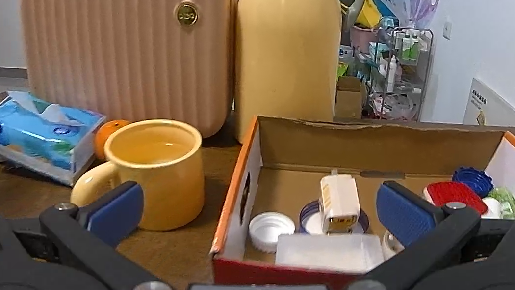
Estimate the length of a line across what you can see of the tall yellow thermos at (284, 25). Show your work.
Physical span ~ 13.5 cm
Endpoints: (237, 20), (342, 32)
Apparent span = sqrt((342 - 237)**2 + (32 - 20)**2) = 106 px
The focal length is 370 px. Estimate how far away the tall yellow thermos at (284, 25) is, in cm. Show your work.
Depth = focal length * physical span / apparent span = 370 * 13.5 / 106 = 47.1 cm
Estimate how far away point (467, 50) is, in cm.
148.6
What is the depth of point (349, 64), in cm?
271.2
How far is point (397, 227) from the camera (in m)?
0.116
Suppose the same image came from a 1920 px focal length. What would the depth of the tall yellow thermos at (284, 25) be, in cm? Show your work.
Depth = focal length * physical span / apparent span = 1920 * 13.5 / 106 = 244.5 cm
